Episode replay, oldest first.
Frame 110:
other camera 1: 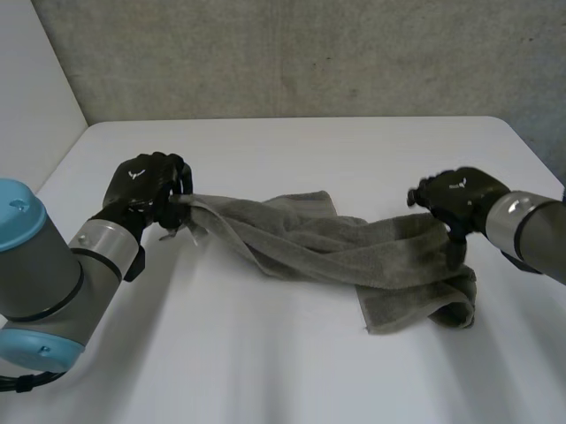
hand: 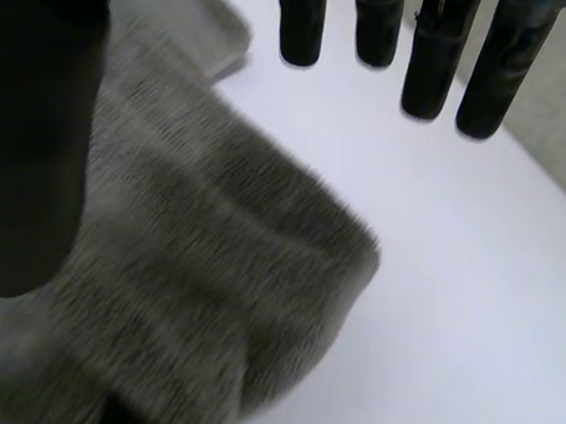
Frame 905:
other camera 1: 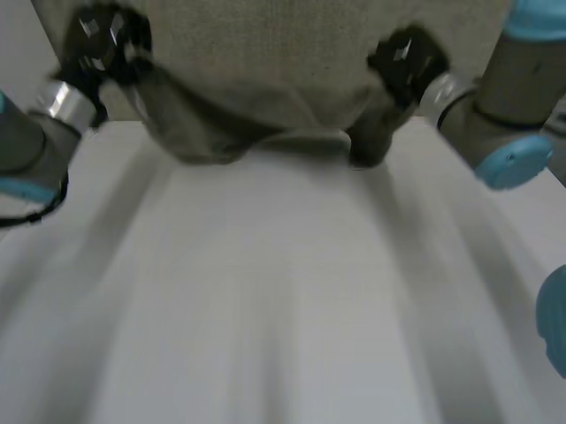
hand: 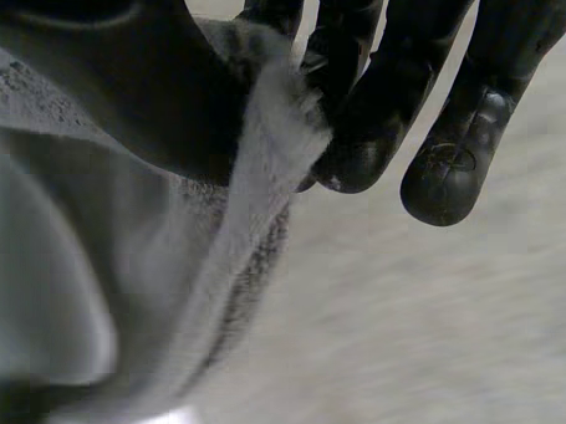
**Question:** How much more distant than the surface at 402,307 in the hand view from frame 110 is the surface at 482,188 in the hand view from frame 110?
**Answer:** 6.3 inches.

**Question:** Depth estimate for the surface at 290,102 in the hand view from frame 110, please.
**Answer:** 16.3 inches.

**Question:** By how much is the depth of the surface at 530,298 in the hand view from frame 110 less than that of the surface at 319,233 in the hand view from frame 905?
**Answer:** 3.5 inches.

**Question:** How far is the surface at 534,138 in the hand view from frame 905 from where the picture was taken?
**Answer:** 18.8 inches.

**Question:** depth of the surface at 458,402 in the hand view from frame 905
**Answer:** 17.8 inches.

